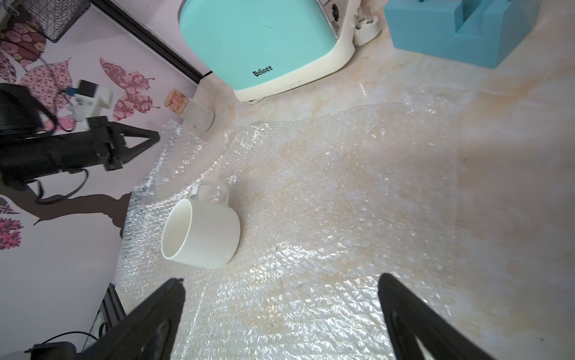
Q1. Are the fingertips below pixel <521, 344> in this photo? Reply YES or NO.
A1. NO.

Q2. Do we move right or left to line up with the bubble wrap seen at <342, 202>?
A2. Right.

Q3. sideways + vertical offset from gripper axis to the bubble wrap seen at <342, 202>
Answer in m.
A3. Right: 0.072 metres, down: 0.049 metres.

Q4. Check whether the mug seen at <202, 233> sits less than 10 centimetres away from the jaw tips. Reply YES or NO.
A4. NO.

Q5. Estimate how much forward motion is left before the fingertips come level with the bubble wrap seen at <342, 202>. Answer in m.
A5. 0.140 metres.

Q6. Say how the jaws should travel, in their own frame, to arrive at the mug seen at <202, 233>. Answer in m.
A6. Left: 0.110 metres, down: 0.104 metres, forward: 0.151 metres.

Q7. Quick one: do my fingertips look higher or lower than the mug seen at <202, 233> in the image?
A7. Lower.

